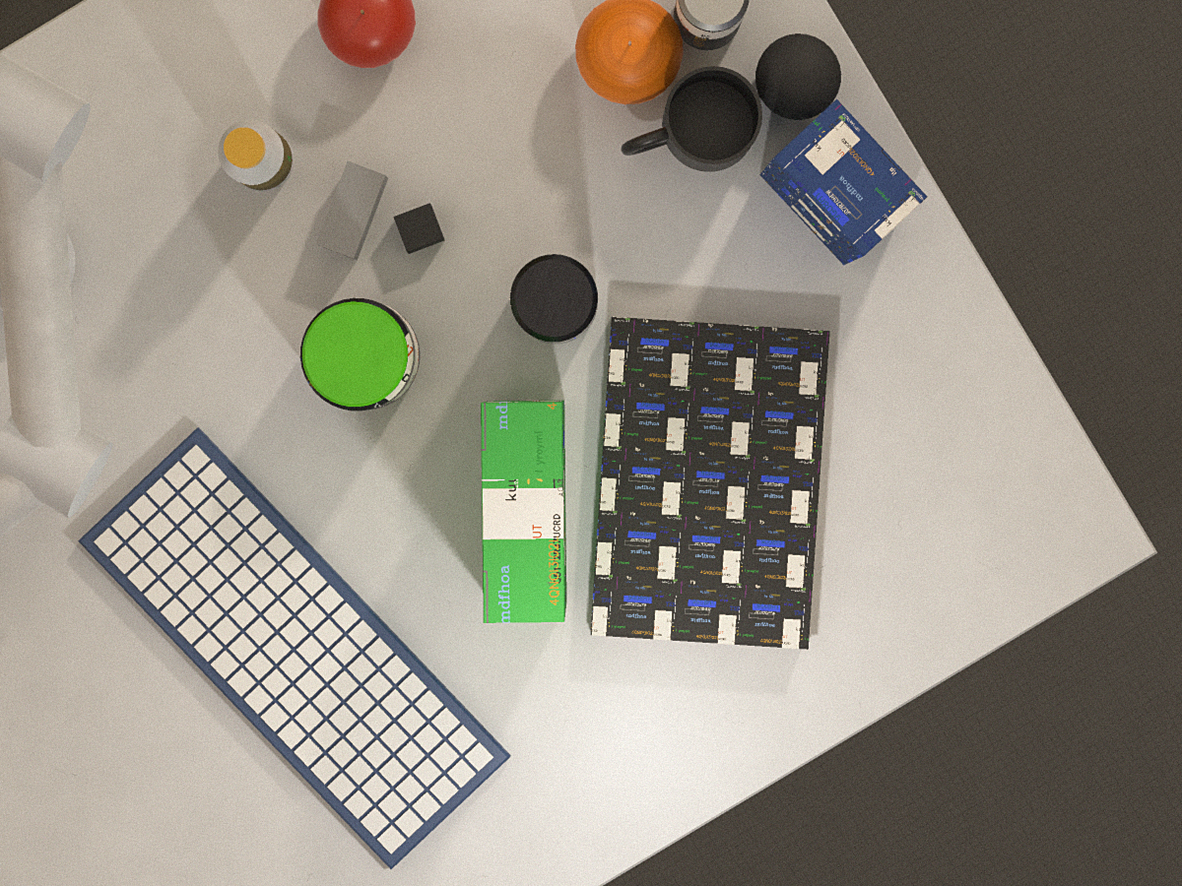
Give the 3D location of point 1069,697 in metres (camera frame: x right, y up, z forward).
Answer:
(0.488, -0.260, 2.930)

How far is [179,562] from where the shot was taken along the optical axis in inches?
88.91

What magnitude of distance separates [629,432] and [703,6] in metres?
0.34

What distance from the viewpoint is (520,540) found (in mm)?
2081

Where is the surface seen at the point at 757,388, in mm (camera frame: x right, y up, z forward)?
(130, 43, 2242)

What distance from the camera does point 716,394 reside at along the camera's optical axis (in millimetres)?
2242

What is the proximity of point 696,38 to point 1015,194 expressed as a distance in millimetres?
803

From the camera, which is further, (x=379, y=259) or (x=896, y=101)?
(x=896, y=101)

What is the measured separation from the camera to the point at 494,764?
7.420 ft

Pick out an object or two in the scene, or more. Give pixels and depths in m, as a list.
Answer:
- ball (798,77): 2.198 m
- block (419,228): 2.239 m

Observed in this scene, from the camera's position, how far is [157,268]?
226.7 cm

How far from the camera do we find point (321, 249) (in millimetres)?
2267

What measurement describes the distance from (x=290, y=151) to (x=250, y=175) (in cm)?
8.3

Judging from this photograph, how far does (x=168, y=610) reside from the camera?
2.26m

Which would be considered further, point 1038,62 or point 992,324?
point 1038,62

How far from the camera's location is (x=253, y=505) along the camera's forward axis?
7.396 feet

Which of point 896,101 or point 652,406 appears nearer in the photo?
point 652,406

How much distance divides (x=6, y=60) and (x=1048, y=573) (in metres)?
0.90
